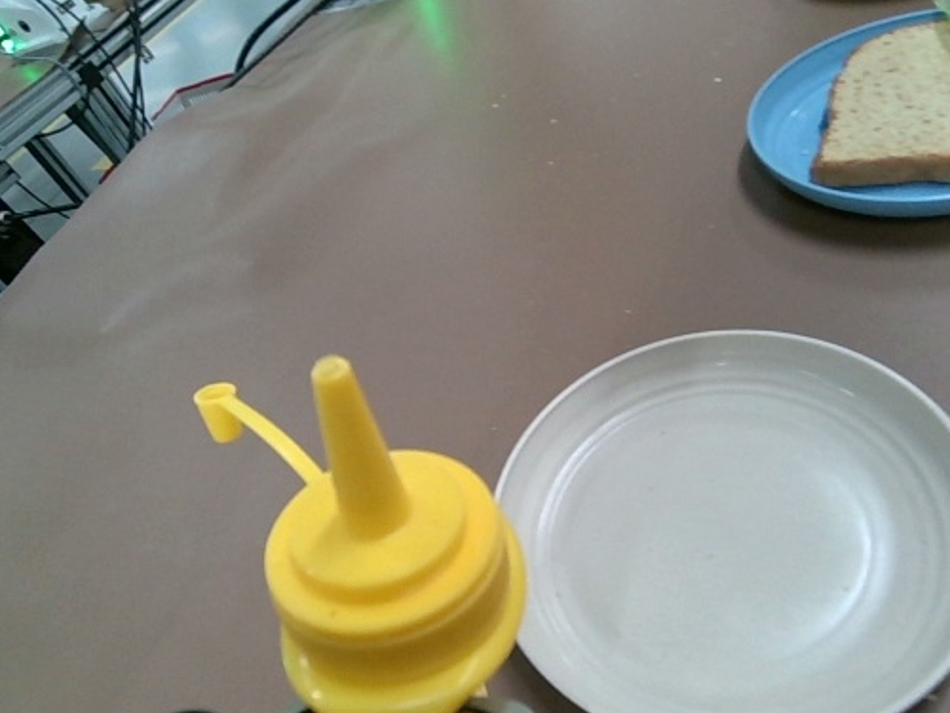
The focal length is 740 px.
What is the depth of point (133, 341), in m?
0.599
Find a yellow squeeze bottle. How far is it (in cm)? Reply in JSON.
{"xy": [396, 582], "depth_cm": 10.8}
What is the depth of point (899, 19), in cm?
48.1
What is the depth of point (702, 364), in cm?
36.6
